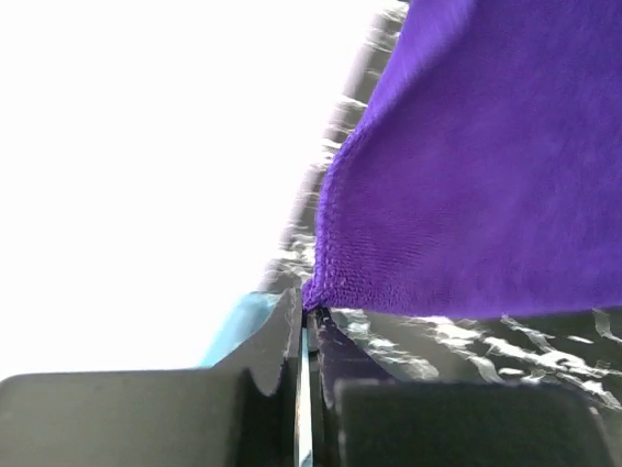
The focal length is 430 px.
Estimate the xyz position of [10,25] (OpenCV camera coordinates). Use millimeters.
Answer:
(-259, -179, 373)

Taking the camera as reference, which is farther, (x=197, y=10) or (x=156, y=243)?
(x=156, y=243)

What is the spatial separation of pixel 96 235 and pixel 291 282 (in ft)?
0.890

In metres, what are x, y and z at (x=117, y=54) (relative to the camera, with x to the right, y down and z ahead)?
(-0.195, -0.180, 0.433)

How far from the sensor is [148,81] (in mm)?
462

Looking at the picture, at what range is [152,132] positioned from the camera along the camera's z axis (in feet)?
1.598

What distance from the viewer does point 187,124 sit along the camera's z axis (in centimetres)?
51.0

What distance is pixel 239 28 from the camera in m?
0.500

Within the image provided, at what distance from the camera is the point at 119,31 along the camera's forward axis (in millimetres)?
426

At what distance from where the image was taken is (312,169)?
0.640m

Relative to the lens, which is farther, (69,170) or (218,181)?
(218,181)

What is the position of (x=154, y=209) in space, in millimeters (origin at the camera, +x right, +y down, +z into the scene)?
(-193, -30, 528)

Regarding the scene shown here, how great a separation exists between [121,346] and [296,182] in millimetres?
341

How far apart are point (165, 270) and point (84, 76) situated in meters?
0.257

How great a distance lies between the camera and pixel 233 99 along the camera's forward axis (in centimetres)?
53.3

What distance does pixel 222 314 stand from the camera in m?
0.677

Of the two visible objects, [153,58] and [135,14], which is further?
[153,58]

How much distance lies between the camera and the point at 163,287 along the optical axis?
1.917 feet

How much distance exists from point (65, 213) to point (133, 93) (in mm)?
149

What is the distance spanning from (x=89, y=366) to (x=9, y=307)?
0.141m

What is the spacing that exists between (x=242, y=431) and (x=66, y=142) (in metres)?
0.478

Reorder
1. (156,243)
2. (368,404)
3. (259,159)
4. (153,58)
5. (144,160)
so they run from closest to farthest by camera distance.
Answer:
(368,404), (153,58), (144,160), (156,243), (259,159)

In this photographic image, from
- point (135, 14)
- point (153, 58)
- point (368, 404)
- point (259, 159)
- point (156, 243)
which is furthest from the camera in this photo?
point (259, 159)
